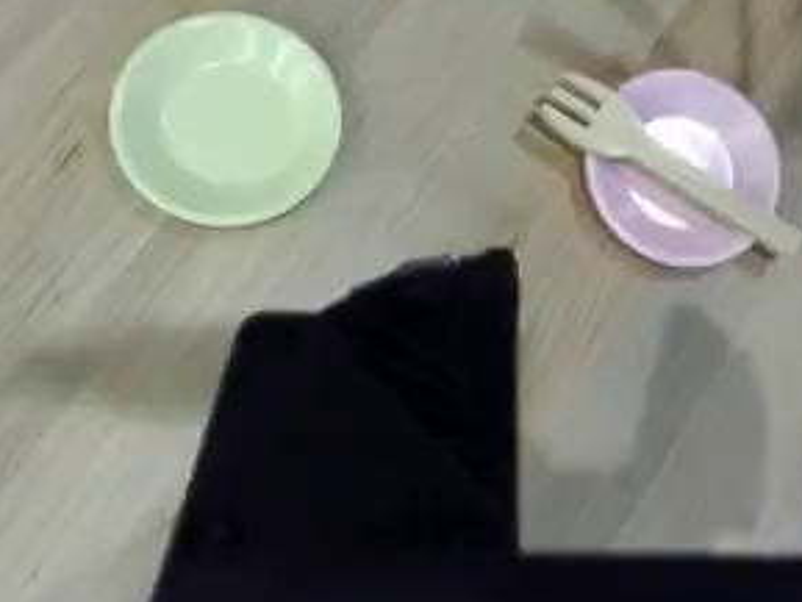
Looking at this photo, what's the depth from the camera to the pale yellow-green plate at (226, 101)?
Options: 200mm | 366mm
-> 366mm
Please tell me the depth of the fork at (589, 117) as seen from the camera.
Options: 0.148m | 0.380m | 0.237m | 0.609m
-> 0.380m
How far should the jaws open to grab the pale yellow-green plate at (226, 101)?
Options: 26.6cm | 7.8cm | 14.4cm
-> 7.8cm
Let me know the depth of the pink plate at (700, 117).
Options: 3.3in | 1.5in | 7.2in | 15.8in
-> 15.8in
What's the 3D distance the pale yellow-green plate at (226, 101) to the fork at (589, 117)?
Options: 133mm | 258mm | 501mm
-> 133mm
